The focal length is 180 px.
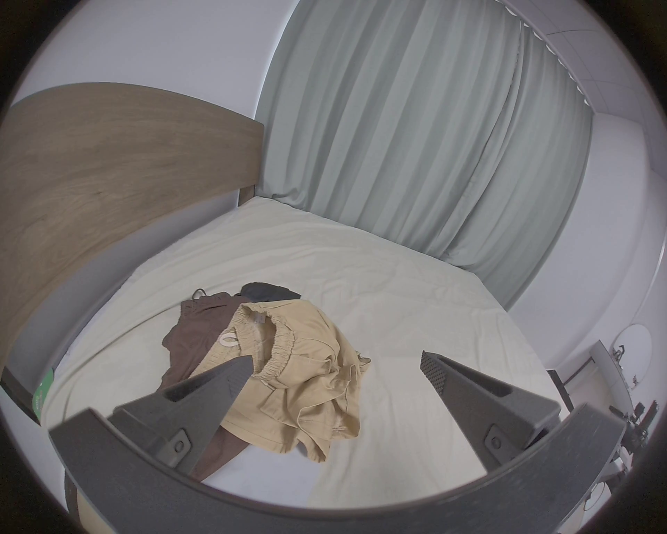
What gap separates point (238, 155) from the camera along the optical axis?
764mm

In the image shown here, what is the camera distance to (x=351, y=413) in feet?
0.765

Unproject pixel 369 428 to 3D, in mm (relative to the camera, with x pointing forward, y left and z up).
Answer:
(276, -70, -315)

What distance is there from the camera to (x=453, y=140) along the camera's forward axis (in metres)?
0.904

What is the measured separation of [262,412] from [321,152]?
124.3cm

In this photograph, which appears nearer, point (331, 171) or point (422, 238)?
point (331, 171)

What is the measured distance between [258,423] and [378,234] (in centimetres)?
128.8

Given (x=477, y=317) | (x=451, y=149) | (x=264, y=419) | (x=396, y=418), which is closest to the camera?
(x=264, y=419)

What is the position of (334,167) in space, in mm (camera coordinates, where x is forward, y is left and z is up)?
(1071, -5, 647)

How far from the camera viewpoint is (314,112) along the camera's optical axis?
854 millimetres

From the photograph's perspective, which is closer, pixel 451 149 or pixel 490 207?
pixel 451 149

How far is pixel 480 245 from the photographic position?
4.068 feet

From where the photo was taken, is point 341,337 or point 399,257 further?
point 399,257

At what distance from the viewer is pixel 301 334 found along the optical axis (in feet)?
0.881

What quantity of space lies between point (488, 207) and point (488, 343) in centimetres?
105.6

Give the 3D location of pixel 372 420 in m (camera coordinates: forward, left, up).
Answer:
(0.293, -0.078, -0.309)

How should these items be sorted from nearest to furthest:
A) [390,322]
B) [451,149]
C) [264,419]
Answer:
[264,419]
[390,322]
[451,149]

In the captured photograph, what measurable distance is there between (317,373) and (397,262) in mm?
845

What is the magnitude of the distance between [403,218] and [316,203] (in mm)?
624

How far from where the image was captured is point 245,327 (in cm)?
29.3

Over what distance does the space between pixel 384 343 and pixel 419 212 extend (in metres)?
1.074

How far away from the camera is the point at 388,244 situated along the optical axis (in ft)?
3.940

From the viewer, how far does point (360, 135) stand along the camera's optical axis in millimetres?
959
